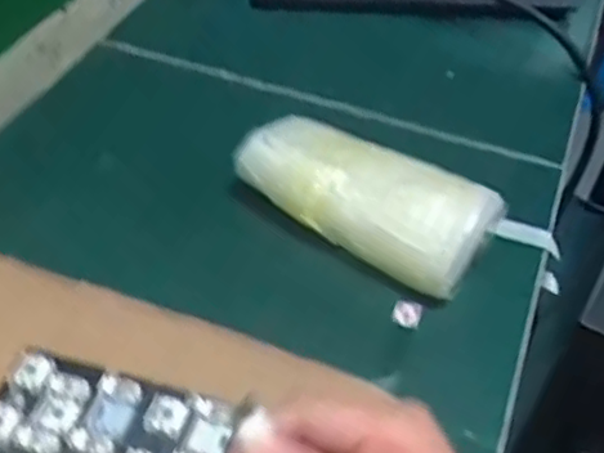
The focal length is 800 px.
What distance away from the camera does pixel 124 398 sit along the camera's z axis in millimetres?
309

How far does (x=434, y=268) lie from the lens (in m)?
0.366

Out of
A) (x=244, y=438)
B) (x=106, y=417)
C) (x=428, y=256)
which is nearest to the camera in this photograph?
(x=244, y=438)

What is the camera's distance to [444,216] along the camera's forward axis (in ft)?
1.214

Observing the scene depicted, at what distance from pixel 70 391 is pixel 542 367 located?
0.432 meters

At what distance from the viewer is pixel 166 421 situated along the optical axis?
0.302 m

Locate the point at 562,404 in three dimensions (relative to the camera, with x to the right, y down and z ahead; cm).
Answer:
(18.7, 12.8, 57.2)

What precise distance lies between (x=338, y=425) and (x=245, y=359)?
97 mm

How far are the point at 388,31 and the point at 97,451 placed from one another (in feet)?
1.241

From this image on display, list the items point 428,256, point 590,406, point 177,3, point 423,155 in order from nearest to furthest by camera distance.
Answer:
point 428,256 < point 423,155 < point 590,406 < point 177,3

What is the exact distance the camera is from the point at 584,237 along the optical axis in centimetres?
83.8

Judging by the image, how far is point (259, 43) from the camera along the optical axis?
0.582 m

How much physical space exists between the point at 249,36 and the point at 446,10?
0.143 meters

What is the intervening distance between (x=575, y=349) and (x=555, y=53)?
7.76 inches

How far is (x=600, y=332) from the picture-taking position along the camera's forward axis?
52.2 cm

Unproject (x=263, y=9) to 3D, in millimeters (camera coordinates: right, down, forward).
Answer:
(-27, -152, 565)

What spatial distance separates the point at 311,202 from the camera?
0.389m

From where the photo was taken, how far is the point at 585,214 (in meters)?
0.852

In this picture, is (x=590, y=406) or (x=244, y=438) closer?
(x=244, y=438)

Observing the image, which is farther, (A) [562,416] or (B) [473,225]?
(A) [562,416]

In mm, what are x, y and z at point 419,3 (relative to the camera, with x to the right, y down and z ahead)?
(83, -159, 569)

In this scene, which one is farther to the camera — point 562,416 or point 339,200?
point 562,416

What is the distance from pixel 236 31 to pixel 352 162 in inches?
9.19
